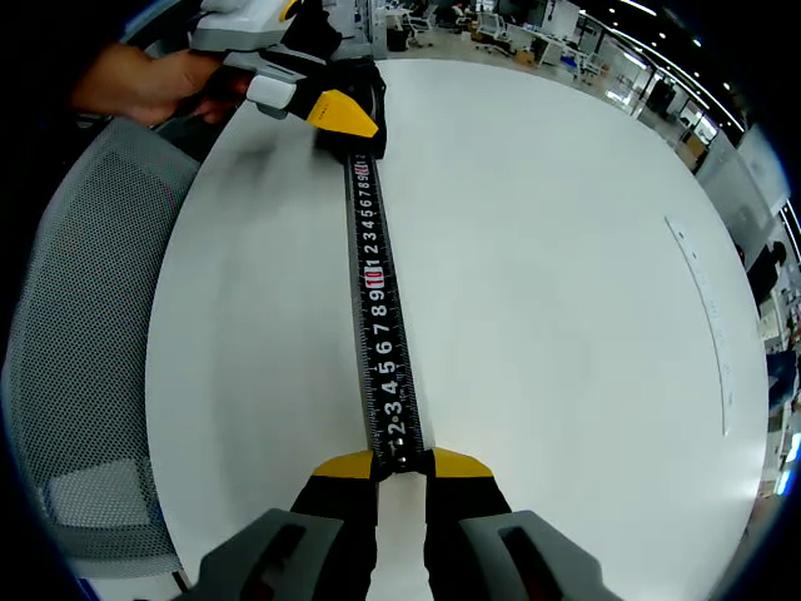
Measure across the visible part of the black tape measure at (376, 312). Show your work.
Physical size ≈ 2.2 cm
Edges: (355, 316), (400, 309)
Apparent size = √((400 − 355)² + (316 − 309)²) = 46 px
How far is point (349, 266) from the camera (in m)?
0.153
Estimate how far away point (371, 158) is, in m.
0.179
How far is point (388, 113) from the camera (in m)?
0.217
